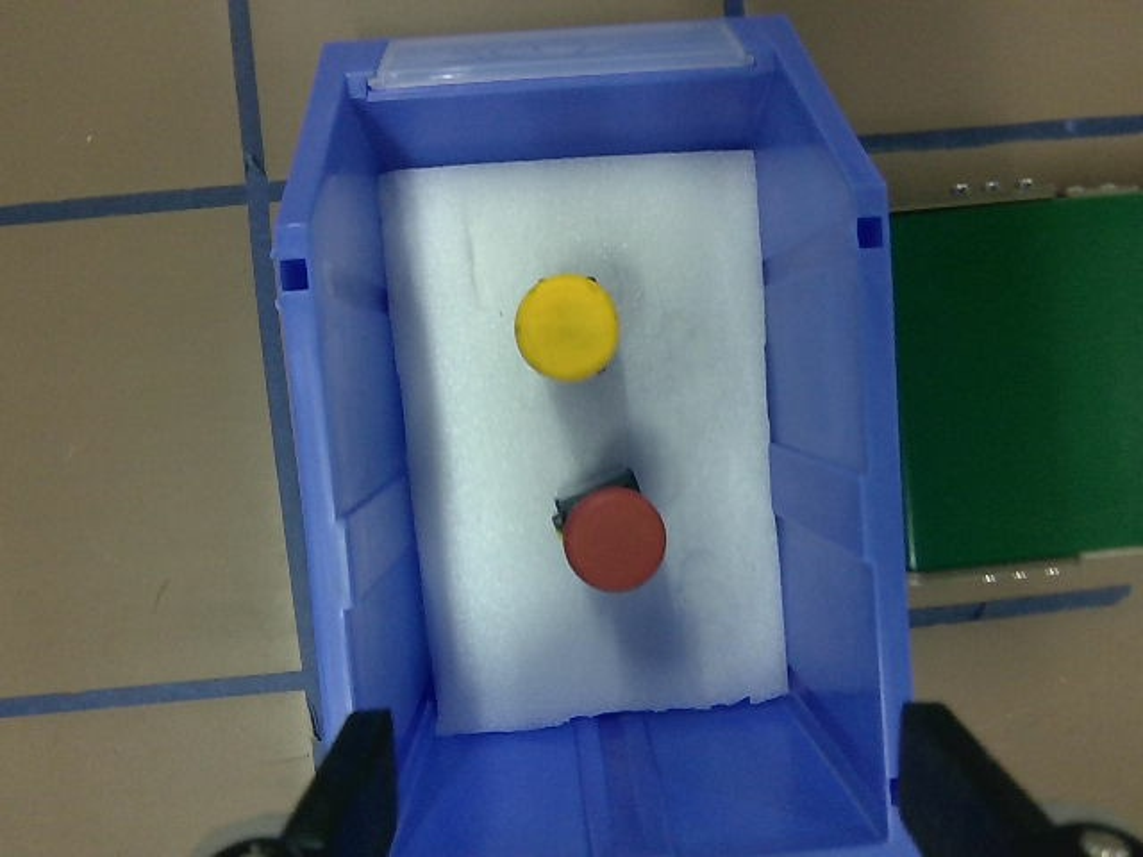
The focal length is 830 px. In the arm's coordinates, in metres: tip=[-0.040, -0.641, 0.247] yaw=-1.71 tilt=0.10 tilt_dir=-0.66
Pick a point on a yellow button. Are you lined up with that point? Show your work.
Yellow button: pixel (565, 320)
Where the gripper would land: (593, 577)
Gap right in the picture ≈ -0.008 m
Gap up in the picture ≈ 0.095 m
Picture right, in the arm's axes = (cos(yaw), sin(yaw)) = (cos(-1.71), sin(-1.71)) = (-0.139, -0.990)
Picture up, in the arm's axes = (-sin(yaw), cos(yaw)) = (0.990, -0.139)
Move = gap right × picture right + gap up × picture up = -0.008 × (-0.139, -0.990) + 0.095 × (0.990, -0.139) = (0.095, -0.005) m
New position = tip + move = (-0.040, -0.641) + (0.095, -0.005) = (0.055, -0.646) m
Length of the move = √(0.095² + (-0.005)²) = 0.095 m
Lined up (within 0.02 m)? 0.095 ≥ 0.02, so no
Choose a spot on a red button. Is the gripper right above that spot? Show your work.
Red button: pixel (613, 531)
Where the gripper would land: (593, 577)
Gap right in the picture ≈ 0.008 m
Gap up in the picture ≈ 0.017 m
Picture right, in the arm's axes = (cos(yaw), sin(yaw)) = (cos(-1.71), sin(-1.71)) = (-0.139, -0.990)
Picture up, in the arm's axes = (-sin(yaw), cos(yaw)) = (0.990, -0.139)
Move = gap right × picture right + gap up × picture up = 0.008 × (-0.139, -0.990) + 0.017 × (0.990, -0.139) = (0.016, -0.010) m
New position = tip + move = (-0.040, -0.641) + (0.016, -0.010) = (-0.024, -0.651) m
Length of the move = √(0.016² + (-0.010)²) = 0.019 m
Lined up (within 0.02 m)? 0.019 < 0.02, so yes
